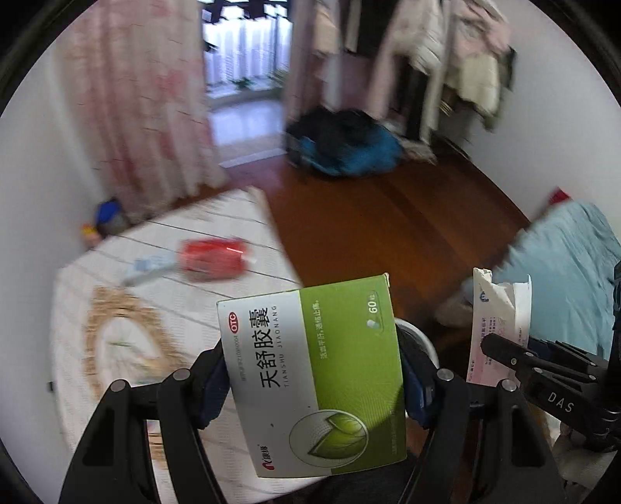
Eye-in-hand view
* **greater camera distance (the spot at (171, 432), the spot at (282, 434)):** spot at (282, 434)
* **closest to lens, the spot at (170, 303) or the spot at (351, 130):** spot at (170, 303)
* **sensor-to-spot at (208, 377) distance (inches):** 2.9
